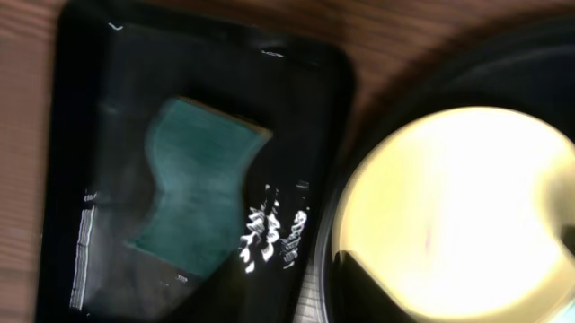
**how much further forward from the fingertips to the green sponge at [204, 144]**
4.5 inches.

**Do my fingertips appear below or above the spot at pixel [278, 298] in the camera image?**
Above.

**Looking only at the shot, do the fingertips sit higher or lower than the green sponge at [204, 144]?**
Lower.

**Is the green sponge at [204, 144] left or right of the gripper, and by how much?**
Left by 2.3 inches.

